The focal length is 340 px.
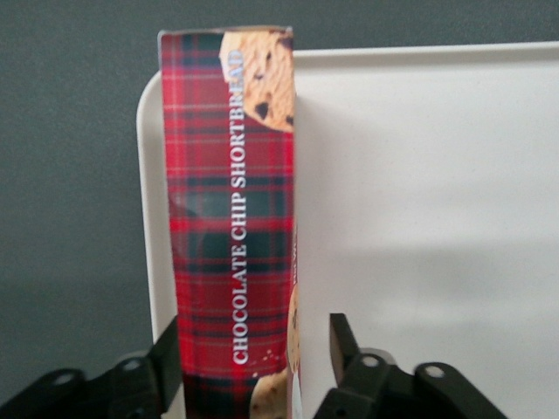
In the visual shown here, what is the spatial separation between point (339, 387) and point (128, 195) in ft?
0.497

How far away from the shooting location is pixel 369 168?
185 mm

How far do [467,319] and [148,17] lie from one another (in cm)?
24.3

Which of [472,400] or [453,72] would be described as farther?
[453,72]

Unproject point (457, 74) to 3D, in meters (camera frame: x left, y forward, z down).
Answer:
(-0.094, 0.181, -0.075)

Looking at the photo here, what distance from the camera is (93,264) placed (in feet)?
0.629

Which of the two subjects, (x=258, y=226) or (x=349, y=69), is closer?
(x=258, y=226)

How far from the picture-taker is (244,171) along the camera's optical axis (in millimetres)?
94

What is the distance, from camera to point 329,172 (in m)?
0.185

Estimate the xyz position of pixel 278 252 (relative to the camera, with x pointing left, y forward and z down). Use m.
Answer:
(0.001, 0.097, 0.011)

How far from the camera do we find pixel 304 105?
18.1 cm

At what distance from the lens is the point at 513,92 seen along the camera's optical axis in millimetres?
182

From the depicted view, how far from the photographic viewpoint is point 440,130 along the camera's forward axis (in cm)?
18.4

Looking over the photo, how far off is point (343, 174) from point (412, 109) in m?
0.051

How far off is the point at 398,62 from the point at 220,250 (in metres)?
0.147

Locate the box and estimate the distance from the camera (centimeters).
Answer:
(232,218), 9.6 centimeters

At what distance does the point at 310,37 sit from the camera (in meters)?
0.181
